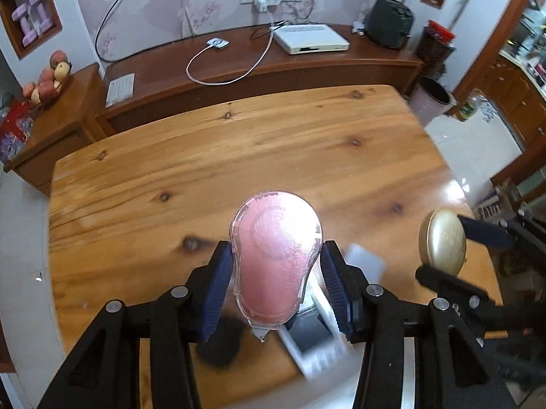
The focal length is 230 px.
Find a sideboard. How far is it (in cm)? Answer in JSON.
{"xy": [275, 65], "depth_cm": 83.3}
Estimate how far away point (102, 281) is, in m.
0.198
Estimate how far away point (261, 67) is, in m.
0.821
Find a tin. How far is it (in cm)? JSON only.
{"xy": [442, 241], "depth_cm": 11.9}
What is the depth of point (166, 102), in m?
0.781
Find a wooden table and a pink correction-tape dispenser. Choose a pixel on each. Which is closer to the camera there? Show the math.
Wooden table: pixel (237, 155), depth ≈ 28.9 cm
Pink correction-tape dispenser: pixel (276, 254), depth ≈ 10.9 cm
Compare the depths: 10.9 < 28.9
Closer to the camera: pink correction-tape dispenser
